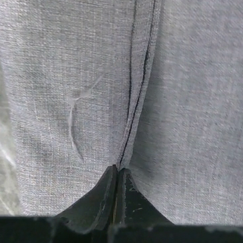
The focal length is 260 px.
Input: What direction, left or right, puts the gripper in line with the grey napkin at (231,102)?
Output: right
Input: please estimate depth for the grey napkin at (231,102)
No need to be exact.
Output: 14cm
